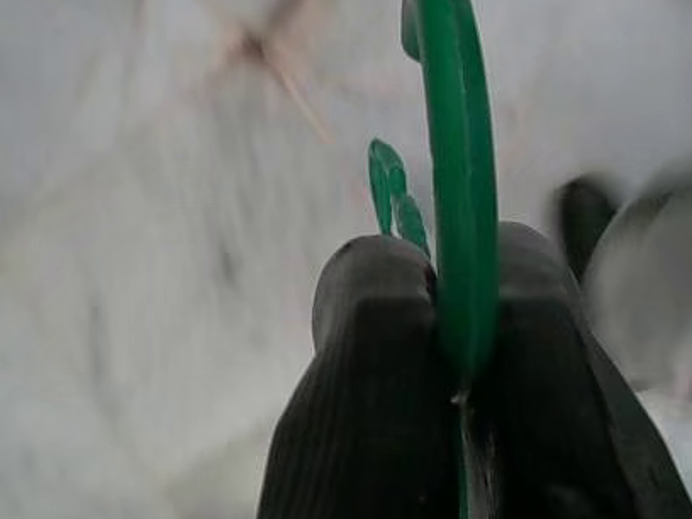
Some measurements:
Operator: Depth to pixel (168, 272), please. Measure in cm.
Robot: About 71.7 centimetres
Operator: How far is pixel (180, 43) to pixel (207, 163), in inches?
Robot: About 4.7 inches
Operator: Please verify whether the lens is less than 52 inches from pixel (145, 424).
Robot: Yes
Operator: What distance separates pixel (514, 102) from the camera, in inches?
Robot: About 23.8 inches
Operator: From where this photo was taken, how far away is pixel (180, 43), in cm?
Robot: About 67.0 centimetres
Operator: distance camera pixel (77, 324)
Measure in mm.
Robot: About 757 millimetres
